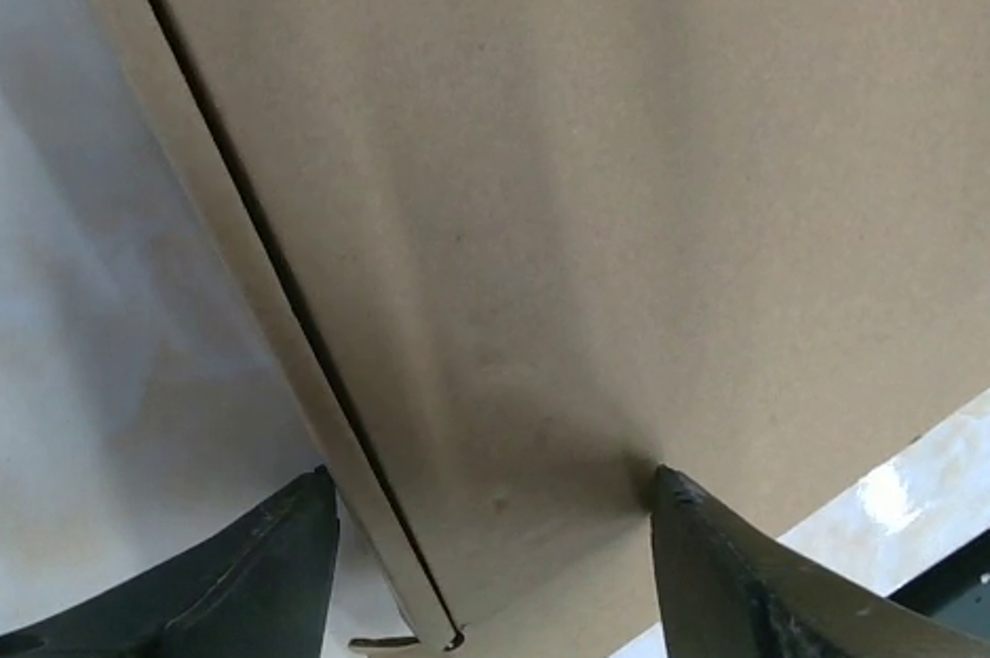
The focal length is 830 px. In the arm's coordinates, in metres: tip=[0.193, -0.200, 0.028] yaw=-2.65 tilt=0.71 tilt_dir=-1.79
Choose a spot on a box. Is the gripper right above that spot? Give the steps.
Box: pixel (644, 199)
Going straight down, the gripper lands at: (491, 493)
Error right in the picture ~ 0.018 m
Error up in the picture ~ 0.054 m
Picture right, in the arm's axes = (cos(yaw), sin(yaw)) = (cos(-2.65), sin(-2.65)) = (-0.882, -0.472)
Picture up, in the arm's axes = (-sin(yaw), cos(yaw)) = (0.472, -0.882)
Move = error right * picture right + error up * picture up = 0.018 * (-0.882, -0.472) + 0.054 * (0.472, -0.882) = (0.010, -0.056) m
Target = tip + move = (0.193, -0.200) + (0.010, -0.056) = (0.203, -0.256) m
Distance to move = sqrt(0.010**2 + (-0.056)**2) = 0.057 m
Lined up (within 0.02 m)? 0.057 >= 0.02, so no
